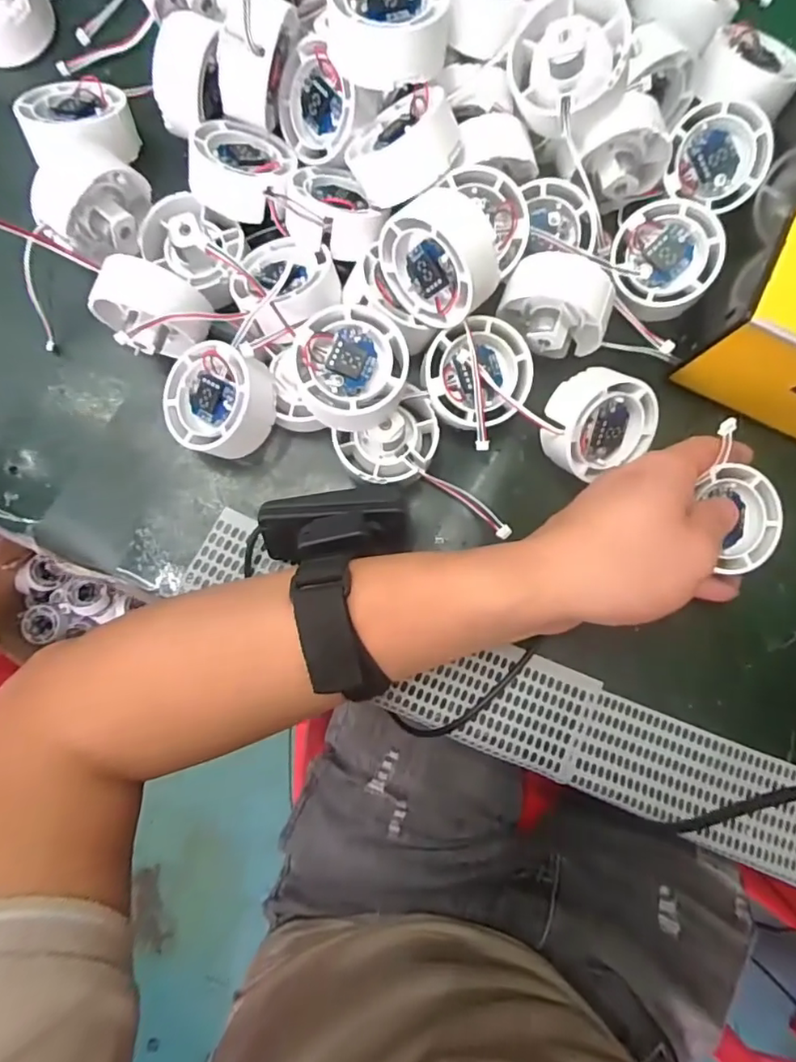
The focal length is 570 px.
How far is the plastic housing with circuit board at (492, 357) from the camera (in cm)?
29.1
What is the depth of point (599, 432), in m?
0.282
